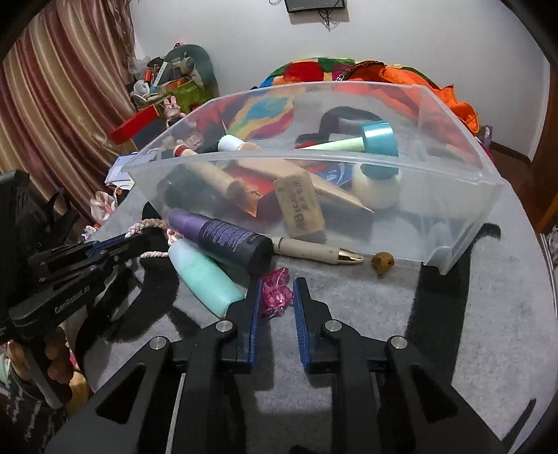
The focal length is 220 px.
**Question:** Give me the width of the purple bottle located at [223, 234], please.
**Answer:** 2.3 centimetres

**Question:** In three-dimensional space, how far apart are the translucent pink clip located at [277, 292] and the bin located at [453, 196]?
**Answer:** 10.7 centimetres

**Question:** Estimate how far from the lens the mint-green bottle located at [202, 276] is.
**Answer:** 13.0 centimetres

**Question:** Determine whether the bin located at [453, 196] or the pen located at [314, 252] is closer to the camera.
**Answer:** The bin

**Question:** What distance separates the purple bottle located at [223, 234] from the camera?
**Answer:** 12.5 centimetres

